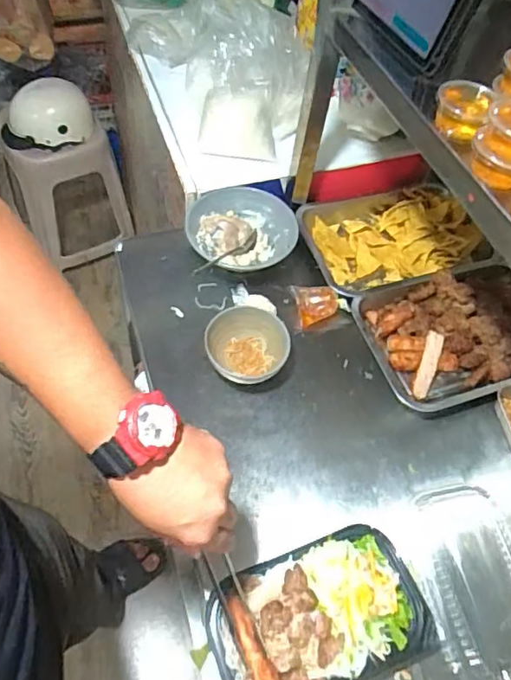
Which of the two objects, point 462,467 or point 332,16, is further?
point 462,467

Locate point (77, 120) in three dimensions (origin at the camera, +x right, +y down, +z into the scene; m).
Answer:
(-0.517, -0.640, 1.527)

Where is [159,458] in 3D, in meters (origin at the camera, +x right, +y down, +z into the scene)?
(-0.075, 0.092, 0.437)

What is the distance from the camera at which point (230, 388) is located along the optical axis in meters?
0.790

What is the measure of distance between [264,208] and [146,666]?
1116 mm

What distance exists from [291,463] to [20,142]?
4.182 ft

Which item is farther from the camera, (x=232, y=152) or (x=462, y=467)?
(x=232, y=152)

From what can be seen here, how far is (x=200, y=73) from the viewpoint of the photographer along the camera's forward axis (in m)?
0.974

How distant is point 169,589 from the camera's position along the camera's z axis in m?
1.422

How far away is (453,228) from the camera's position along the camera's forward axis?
0.948 metres

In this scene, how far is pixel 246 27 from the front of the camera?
856mm

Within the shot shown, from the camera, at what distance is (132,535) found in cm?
145.5

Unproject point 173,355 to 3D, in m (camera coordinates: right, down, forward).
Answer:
(-0.124, 0.021, 0.829)

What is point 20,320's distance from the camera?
39.9 centimetres

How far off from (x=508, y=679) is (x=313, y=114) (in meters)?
0.757

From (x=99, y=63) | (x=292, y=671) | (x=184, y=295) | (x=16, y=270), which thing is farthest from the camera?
(x=99, y=63)

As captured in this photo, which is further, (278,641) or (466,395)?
(466,395)

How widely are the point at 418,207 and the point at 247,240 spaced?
12.71 inches

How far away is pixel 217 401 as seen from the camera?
0.782m

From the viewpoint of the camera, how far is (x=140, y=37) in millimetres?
1050

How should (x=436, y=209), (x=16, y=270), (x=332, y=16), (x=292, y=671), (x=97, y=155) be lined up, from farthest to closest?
(x=97, y=155) > (x=436, y=209) > (x=332, y=16) > (x=292, y=671) > (x=16, y=270)

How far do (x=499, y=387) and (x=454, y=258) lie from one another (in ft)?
0.797

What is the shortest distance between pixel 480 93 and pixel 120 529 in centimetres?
131.8
